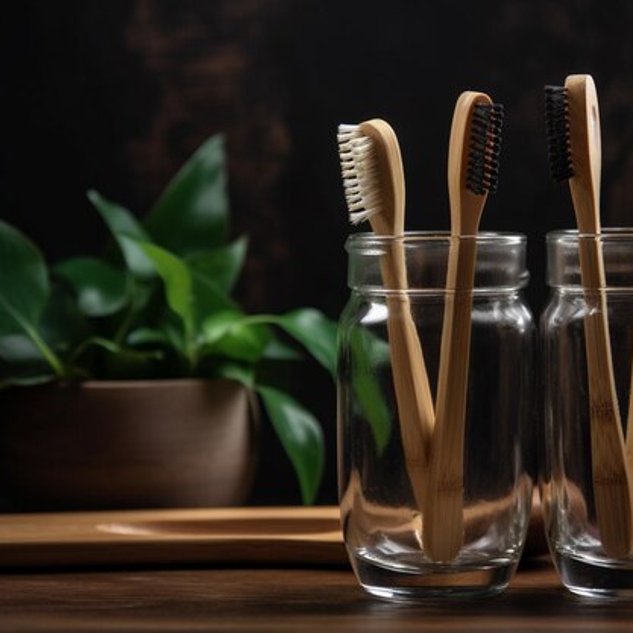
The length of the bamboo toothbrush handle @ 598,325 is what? approximately 182 millimeters
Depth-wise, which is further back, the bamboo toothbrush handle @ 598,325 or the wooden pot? the wooden pot
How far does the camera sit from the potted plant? approximately 1063 millimeters
